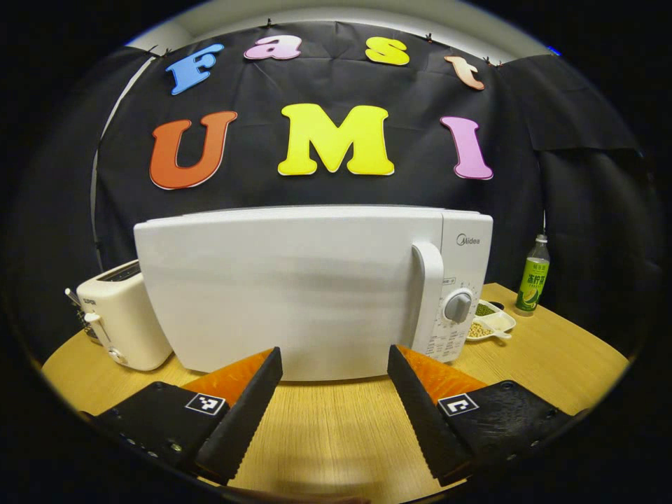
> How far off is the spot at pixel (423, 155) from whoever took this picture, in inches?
24.7 in.
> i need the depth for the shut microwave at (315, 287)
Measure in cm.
20.3 cm.
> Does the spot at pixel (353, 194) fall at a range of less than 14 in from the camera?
No.
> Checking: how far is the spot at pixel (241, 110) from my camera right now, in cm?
54.0 cm.
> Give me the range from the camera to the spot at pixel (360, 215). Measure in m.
0.190 m.
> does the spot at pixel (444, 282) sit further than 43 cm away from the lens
No.
